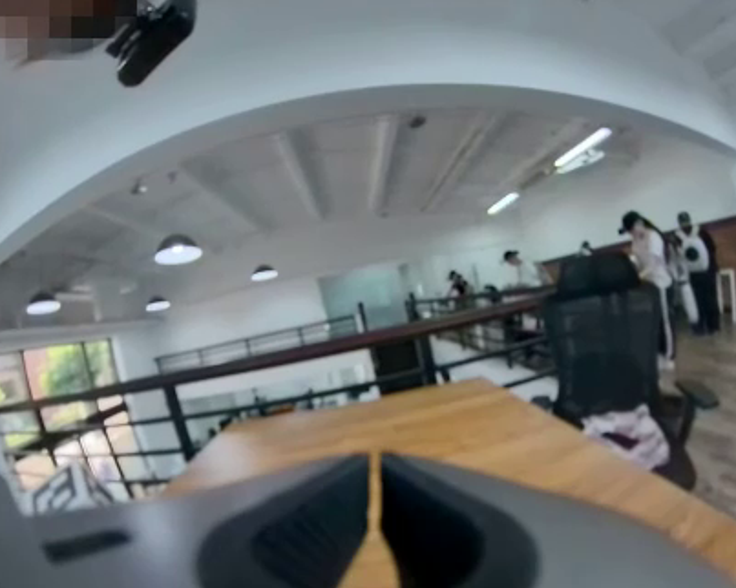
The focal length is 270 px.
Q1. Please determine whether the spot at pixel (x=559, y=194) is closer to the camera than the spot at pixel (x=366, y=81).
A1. no

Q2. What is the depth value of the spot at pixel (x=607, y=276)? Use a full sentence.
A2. From the viewpoint of this photo, the spot at pixel (x=607, y=276) is 3.0 ft away.

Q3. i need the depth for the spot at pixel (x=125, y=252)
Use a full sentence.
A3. From the look of it, the spot at pixel (x=125, y=252) is 16.6 ft from the camera.

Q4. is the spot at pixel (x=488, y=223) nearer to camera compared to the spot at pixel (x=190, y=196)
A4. no

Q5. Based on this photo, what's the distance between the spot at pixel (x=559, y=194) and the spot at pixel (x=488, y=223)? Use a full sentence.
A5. Taking depth into account, the spot at pixel (x=559, y=194) and the spot at pixel (x=488, y=223) are 6.4 ft apart.

